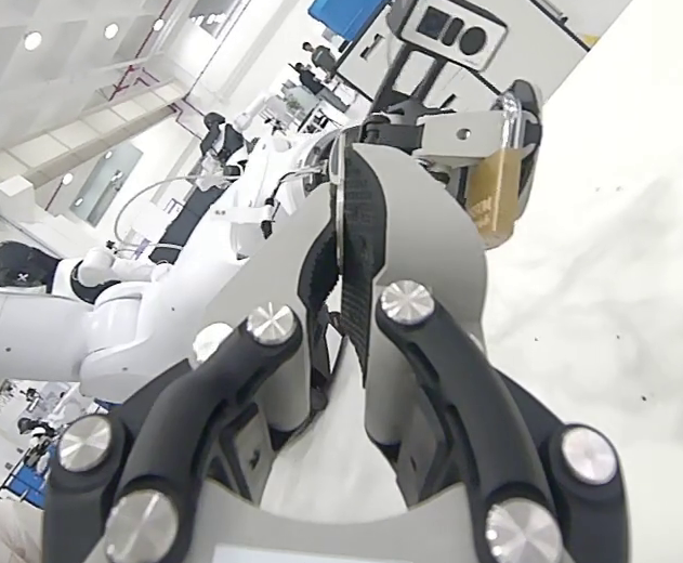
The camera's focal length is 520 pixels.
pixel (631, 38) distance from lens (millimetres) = 473
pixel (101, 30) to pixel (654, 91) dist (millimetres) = 6554
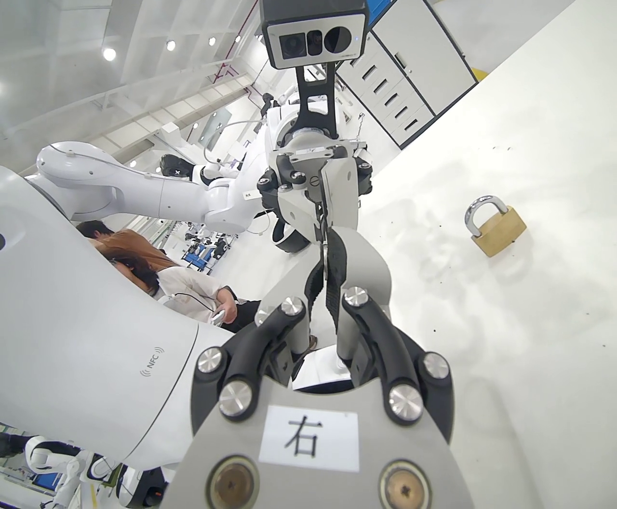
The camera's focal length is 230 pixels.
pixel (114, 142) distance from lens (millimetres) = 3842
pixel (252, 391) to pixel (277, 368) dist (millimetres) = 18
